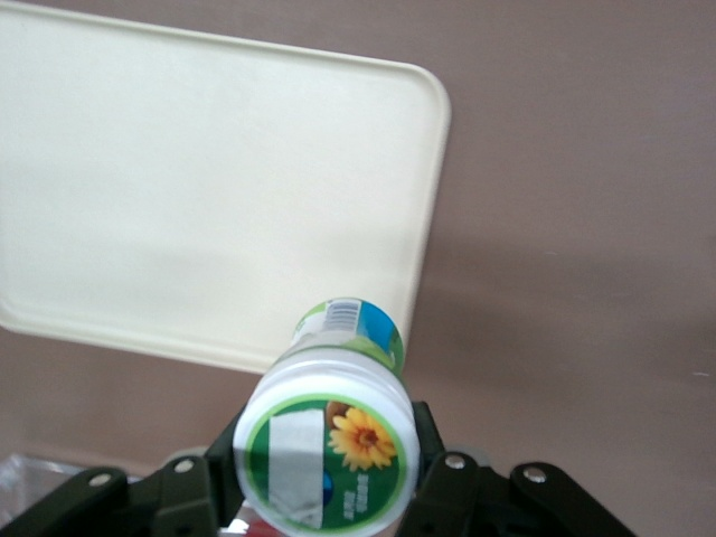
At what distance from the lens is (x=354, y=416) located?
4.63 inches

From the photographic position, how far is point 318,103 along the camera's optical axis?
12.89 inches

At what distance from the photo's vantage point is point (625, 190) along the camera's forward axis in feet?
1.091

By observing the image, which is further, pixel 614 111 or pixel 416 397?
pixel 416 397

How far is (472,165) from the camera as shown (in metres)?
0.335

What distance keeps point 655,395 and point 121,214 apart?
19.36 inches

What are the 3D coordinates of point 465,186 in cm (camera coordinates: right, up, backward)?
(8.1, 6.5, -33.9)

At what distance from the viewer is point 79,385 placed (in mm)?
417

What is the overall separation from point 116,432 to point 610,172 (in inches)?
20.05

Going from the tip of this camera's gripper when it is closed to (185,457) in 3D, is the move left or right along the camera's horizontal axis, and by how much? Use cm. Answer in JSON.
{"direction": "left", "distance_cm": 3.5}

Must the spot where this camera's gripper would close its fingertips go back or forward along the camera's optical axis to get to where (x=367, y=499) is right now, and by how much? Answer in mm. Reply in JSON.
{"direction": "back", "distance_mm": 33}

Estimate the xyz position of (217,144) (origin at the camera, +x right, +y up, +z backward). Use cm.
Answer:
(-11.6, 9.9, -34.1)

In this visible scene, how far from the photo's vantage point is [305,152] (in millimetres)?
339

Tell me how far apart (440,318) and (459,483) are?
0.923ft

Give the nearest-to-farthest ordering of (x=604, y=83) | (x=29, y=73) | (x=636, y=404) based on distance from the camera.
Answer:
(x=604, y=83) < (x=29, y=73) < (x=636, y=404)

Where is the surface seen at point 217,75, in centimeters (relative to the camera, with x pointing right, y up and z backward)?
(-11.1, 14.8, -32.6)

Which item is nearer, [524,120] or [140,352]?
[524,120]

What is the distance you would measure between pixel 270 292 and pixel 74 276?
17.8 centimetres

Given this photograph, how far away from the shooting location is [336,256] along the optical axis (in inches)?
14.22

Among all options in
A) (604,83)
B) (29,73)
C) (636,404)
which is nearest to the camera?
(604,83)

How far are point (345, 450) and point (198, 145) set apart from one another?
0.296 meters

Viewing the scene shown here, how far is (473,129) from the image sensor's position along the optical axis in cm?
32.7

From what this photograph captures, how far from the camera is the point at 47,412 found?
0.429 m

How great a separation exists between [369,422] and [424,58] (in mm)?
282

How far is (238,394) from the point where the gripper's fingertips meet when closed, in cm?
28.3

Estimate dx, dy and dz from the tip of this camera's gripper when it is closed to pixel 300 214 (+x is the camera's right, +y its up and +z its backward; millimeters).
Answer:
(-42, 98, -198)

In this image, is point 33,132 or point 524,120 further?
point 33,132
